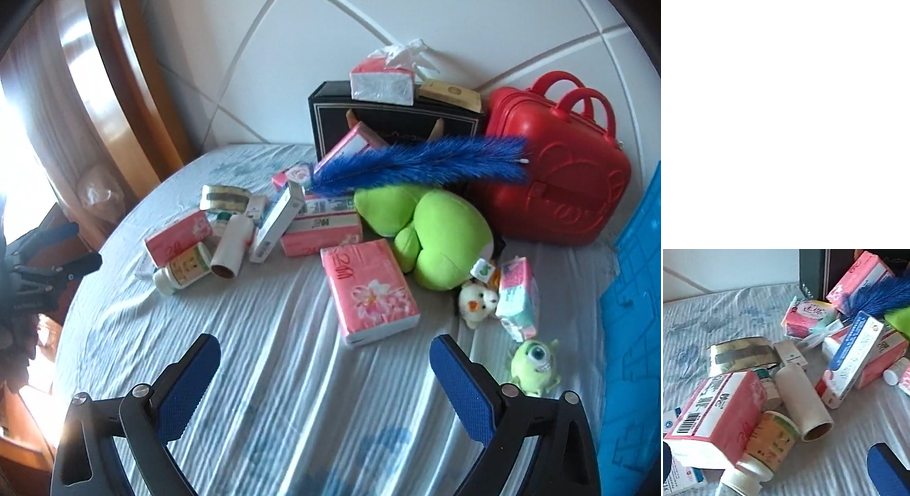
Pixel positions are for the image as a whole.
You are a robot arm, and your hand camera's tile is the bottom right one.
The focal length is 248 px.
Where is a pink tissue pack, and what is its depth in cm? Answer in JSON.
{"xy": [719, 415], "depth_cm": 25.0}
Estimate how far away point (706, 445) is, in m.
0.229
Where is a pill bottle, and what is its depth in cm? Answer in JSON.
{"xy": [764, 455], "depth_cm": 25.8}
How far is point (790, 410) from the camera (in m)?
0.310
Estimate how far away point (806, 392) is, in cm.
31.6
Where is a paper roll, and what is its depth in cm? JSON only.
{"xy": [804, 403], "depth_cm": 30.5}
